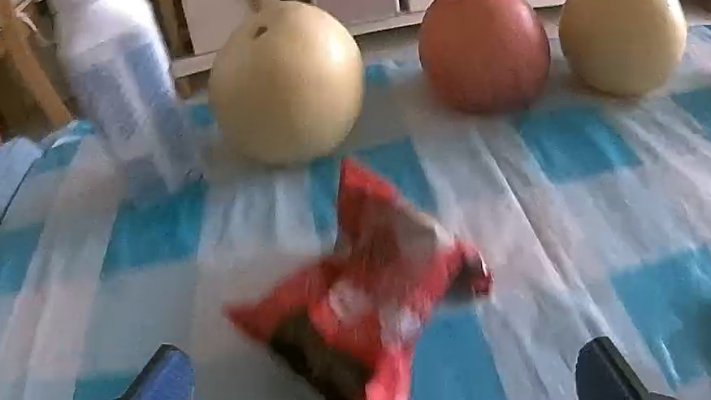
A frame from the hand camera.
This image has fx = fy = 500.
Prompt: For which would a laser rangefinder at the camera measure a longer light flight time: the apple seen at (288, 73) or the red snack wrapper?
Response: The apple.

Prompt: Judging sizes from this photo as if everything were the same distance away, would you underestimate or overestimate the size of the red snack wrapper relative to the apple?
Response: Overestimate.

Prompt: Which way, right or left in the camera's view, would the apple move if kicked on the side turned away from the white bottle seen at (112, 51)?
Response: Left.

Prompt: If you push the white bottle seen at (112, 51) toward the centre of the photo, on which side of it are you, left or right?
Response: Left.

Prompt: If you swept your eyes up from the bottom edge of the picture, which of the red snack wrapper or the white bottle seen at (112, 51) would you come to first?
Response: The red snack wrapper.

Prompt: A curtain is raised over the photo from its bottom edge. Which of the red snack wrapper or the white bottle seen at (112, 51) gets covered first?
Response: The red snack wrapper.

